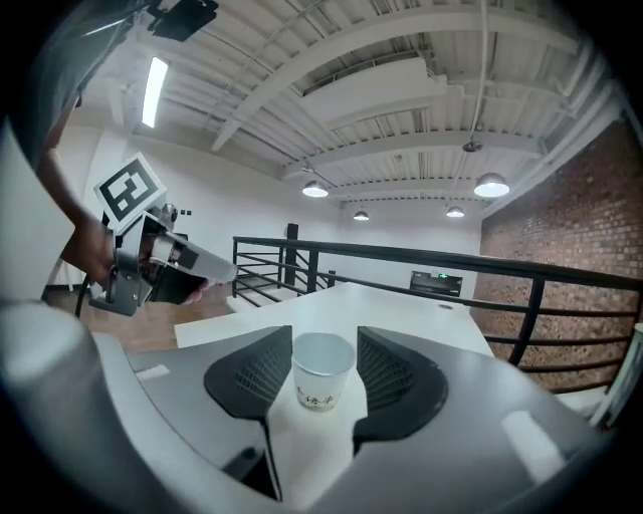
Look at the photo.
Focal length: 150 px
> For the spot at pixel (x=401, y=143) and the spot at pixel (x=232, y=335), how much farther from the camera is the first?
By about 6.1 feet.
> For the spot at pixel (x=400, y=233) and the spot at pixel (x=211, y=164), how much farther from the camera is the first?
By about 8.8 feet.
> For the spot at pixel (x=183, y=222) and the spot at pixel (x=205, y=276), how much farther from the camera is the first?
By about 7.2 feet.
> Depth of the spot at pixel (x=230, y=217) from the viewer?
I'd say 10.2 feet.
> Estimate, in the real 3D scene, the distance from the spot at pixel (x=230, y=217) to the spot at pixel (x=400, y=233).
17.8 feet
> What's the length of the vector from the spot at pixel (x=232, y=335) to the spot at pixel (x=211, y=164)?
12.6 feet or so.
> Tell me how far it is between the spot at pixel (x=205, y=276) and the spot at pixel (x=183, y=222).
About 11.5 feet.
